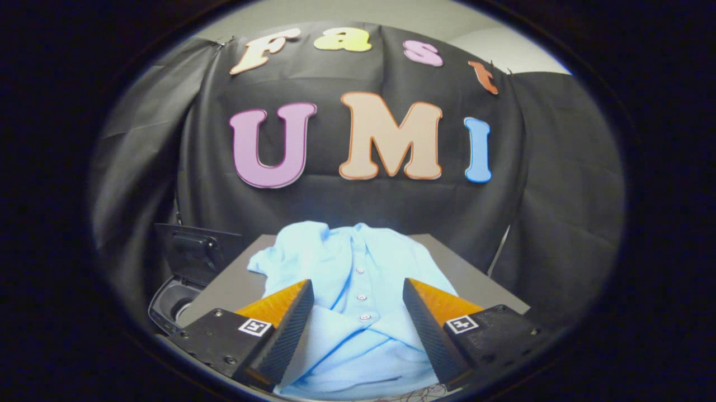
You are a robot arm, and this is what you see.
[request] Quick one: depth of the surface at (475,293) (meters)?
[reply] 0.161 m
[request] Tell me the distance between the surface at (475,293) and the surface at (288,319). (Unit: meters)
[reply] 0.196 m
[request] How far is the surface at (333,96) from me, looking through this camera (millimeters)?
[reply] 441 mm
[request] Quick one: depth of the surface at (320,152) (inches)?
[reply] 19.1 in
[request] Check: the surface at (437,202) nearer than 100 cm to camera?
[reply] Yes
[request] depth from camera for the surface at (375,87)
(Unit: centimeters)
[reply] 44.9 cm
